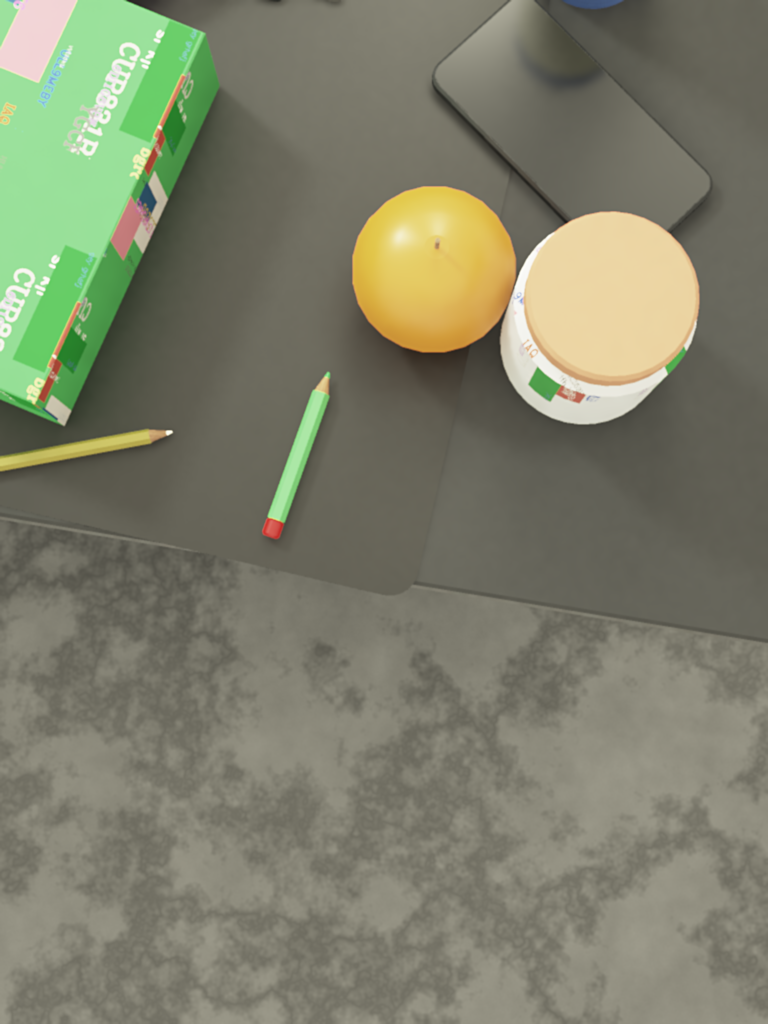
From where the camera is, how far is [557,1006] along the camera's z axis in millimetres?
1288

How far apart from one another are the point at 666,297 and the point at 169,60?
0.270 meters

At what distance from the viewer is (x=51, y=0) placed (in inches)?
25.69

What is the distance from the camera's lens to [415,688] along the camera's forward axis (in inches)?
52.06

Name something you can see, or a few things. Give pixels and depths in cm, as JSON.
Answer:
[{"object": "jar", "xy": [599, 317], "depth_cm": 59.8}]

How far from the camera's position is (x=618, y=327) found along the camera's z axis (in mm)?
598

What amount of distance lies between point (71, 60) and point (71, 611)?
771mm

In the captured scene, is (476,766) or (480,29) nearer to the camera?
(480,29)

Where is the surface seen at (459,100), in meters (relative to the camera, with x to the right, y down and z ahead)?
(0.040, -0.219, 0.702)

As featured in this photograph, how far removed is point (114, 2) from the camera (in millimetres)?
652

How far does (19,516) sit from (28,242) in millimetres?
142

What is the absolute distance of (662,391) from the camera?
693 mm

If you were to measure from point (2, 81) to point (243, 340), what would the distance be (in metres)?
0.172

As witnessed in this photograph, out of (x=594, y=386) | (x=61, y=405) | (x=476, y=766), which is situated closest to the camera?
(x=594, y=386)

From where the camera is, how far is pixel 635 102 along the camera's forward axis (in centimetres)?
70.2

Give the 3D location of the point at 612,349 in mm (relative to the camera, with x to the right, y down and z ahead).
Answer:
(103, -74, 597)

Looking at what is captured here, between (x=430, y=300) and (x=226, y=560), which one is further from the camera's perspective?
(x=226, y=560)

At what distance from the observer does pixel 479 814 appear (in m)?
1.308
